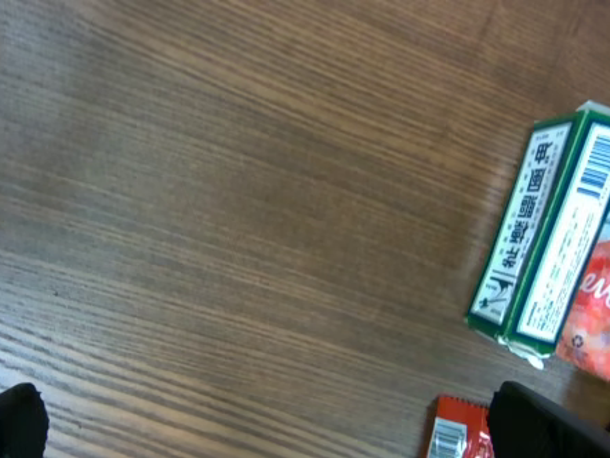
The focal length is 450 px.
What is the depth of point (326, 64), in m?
0.188
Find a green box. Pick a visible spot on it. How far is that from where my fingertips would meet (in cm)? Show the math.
Where the fingertips would meet: at (265, 408), depth ~ 9.5 cm
Green box: at (580, 144), depth ~ 16.7 cm
Forward = object depth - fingertip depth = 16.7 - 9.5 = 7.2 cm
Right of the fingertips ~ 11.8 cm
Down from the fingertips ~ -7.3 cm
Straight-line distance = sqrt(forward**2 + right**2 + down**2) = sqrt(7.2**2 + 11.8**2 + (-7.3)**2) = 15.6 cm
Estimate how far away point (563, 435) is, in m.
0.072
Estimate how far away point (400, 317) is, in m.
0.203
